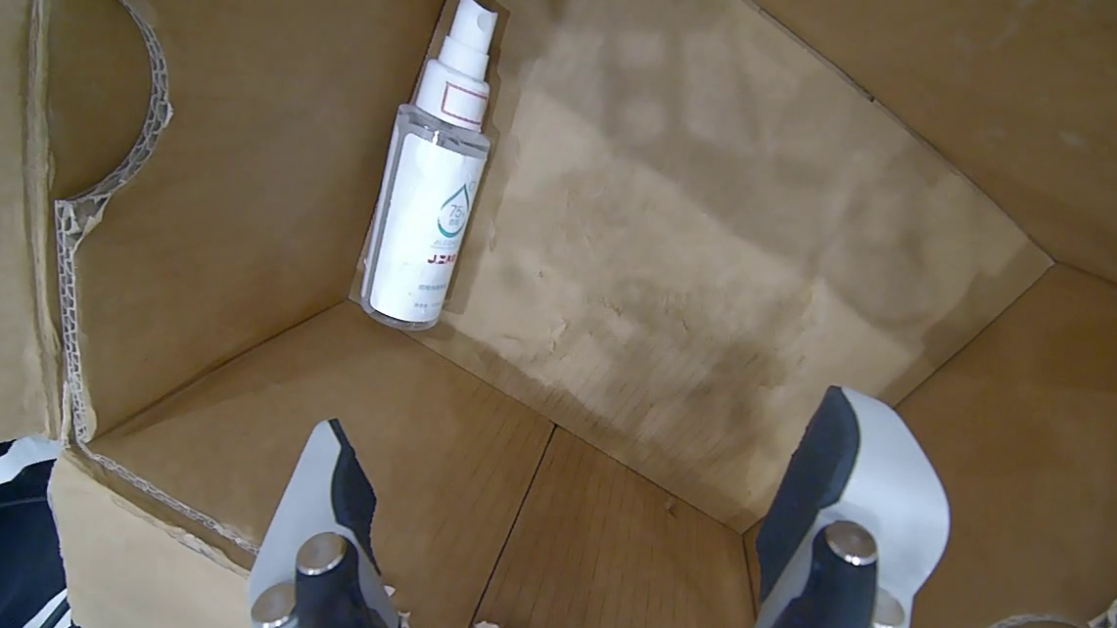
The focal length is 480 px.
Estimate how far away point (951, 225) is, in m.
0.202
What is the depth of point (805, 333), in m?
0.238
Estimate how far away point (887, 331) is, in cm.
22.9
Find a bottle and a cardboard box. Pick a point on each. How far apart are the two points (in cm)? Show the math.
Bottle: at (439, 149), depth ≈ 19.3 cm
Cardboard box: at (804, 135), depth ≈ 19.7 cm
Difference in the image plane ≈ 15.4 cm
Depth difference = 19.7 - 19.3 = 0.4 cm
Distance = sqrt(difference in the image plane^2 + depth difference^2) = sqrt(15.4^2 + 0.4^2) = 15.4 cm
